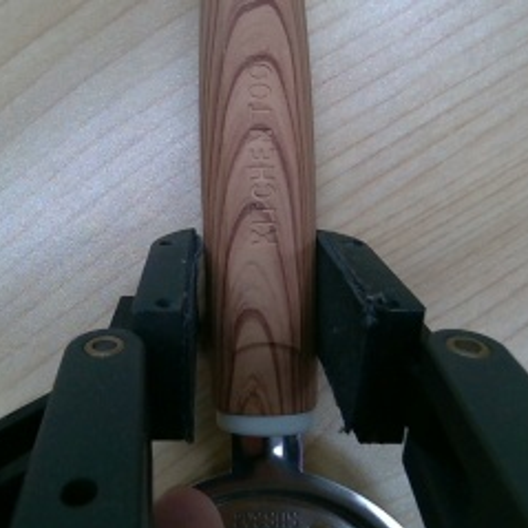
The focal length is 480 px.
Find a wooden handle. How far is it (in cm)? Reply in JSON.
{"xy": [257, 160], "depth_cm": 8.7}
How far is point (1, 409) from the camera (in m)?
0.113
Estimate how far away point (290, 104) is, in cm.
8.7
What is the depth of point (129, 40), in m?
0.111
